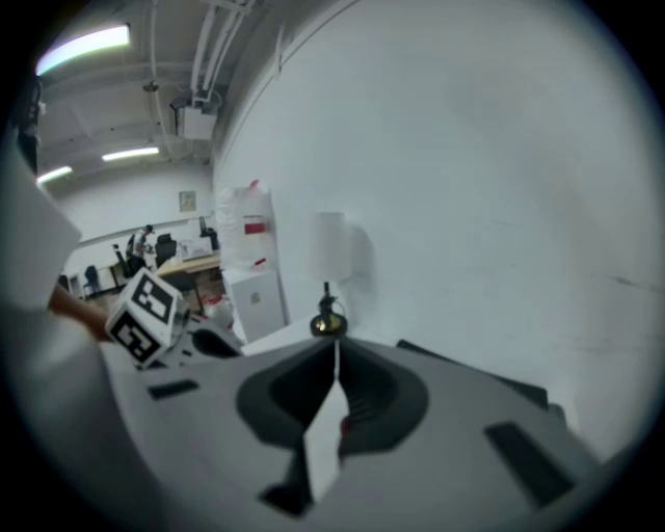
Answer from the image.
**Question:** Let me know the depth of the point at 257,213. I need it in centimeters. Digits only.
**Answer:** 82.0

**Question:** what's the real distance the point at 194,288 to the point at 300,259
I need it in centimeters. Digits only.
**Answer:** 121.3

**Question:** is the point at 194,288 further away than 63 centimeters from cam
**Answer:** yes

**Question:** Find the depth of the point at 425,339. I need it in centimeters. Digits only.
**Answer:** 37.4

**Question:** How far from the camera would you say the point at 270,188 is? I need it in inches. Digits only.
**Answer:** 32.6

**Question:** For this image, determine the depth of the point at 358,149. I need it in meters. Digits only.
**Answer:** 0.405

